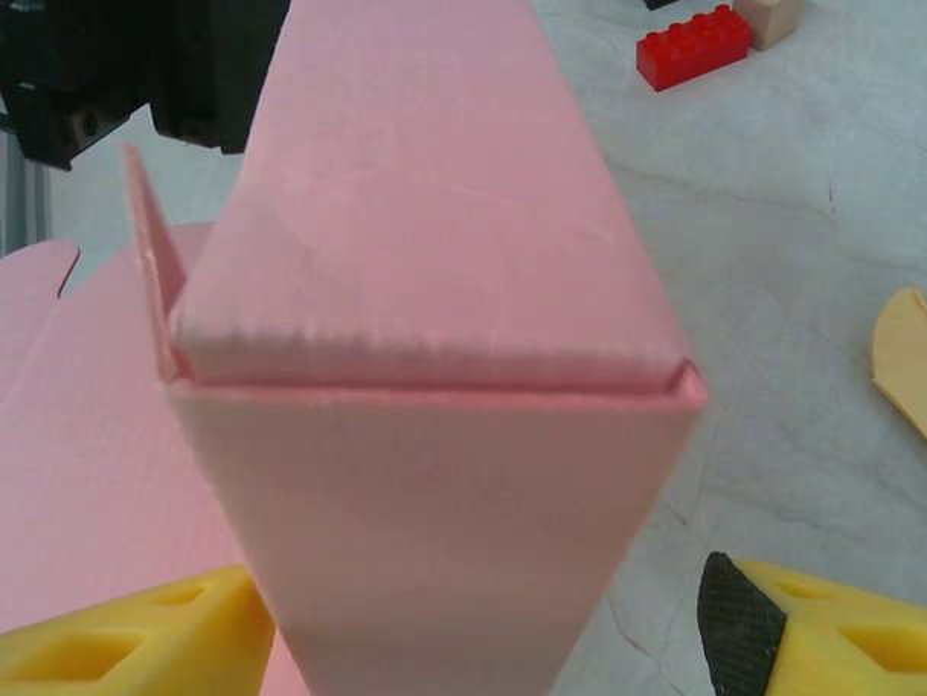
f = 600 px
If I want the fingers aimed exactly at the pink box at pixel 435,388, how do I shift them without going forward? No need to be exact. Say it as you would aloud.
left one centimetre / up five centimetres
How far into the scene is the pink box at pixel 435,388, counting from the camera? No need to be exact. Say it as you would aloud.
five centimetres
